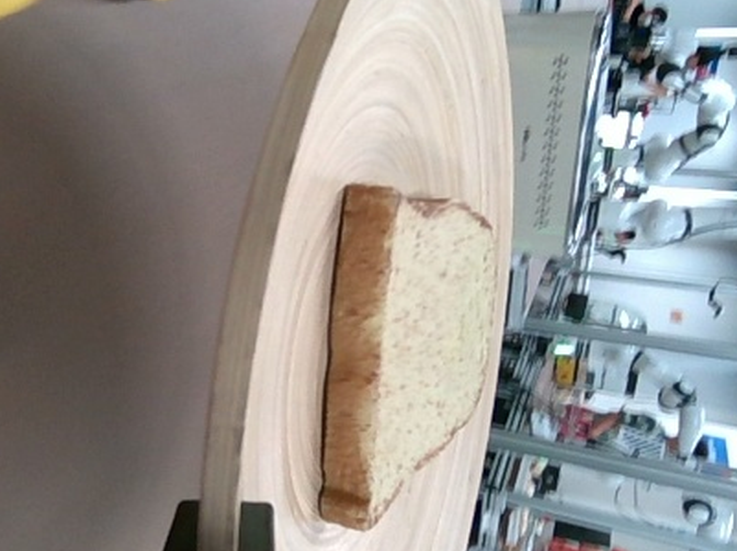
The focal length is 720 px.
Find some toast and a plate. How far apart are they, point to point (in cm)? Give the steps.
Toast: at (419, 340), depth ≈ 25.4 cm
Plate: at (408, 94), depth ≈ 24.7 cm
Gap across the image ≈ 8.6 cm
Depth gap = 25.4 - 24.7 = 0.7 cm
Distance = √(gap across the image² + depth gap²) = √(8.6² + 0.7²) = 8.6 cm
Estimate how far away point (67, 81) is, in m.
0.294
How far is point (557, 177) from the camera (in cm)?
69.7
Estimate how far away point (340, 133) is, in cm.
21.5
